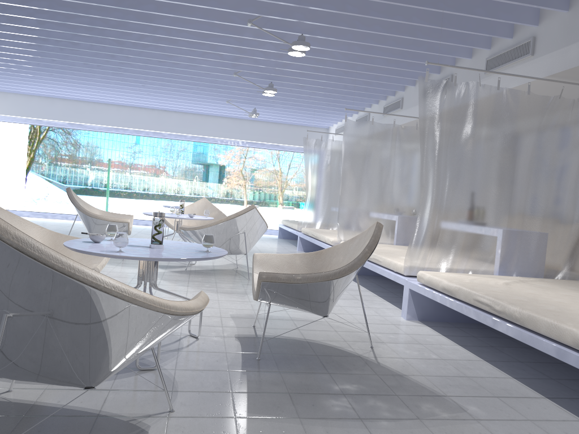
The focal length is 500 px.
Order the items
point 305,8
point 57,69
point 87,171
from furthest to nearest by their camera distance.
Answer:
point 87,171 → point 57,69 → point 305,8

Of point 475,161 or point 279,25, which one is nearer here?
point 475,161

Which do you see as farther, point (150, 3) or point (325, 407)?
point (150, 3)

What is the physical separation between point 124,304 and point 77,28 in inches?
200

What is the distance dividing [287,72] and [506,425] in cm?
542

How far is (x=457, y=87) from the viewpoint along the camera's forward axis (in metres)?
3.88

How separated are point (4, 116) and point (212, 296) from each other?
8318 mm

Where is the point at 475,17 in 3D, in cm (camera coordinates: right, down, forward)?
(165, -176, 444)

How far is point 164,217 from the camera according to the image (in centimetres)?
261

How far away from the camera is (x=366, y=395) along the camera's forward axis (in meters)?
2.24

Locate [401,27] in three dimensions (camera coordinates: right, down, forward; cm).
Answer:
(105, -177, 469)

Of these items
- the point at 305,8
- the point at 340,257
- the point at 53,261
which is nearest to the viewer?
the point at 53,261

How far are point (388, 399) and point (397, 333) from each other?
4.01ft

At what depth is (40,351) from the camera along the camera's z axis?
1456mm

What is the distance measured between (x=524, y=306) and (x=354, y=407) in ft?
3.63

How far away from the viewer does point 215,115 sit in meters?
10.6

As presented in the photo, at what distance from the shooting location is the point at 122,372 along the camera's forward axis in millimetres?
2276

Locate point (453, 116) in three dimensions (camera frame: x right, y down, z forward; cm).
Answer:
(127, -78, 388)

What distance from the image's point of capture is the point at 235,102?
894 cm

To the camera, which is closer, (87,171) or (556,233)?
(556,233)

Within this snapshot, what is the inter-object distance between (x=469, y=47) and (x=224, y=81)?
369 centimetres

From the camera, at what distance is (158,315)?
4.88 ft

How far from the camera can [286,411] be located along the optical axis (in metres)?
2.01
